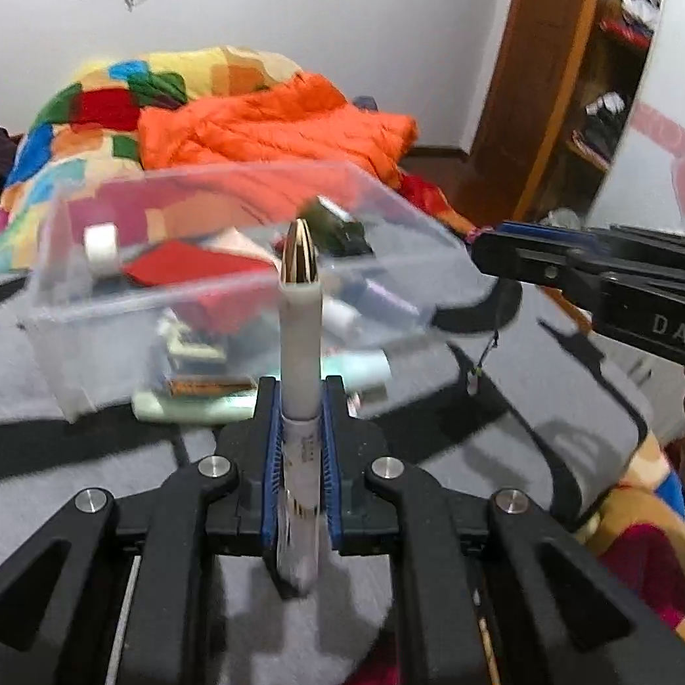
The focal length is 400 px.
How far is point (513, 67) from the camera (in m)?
1.891
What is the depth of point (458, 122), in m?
2.330
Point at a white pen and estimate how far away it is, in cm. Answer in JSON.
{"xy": [301, 286], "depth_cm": 9.7}
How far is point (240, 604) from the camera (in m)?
0.129
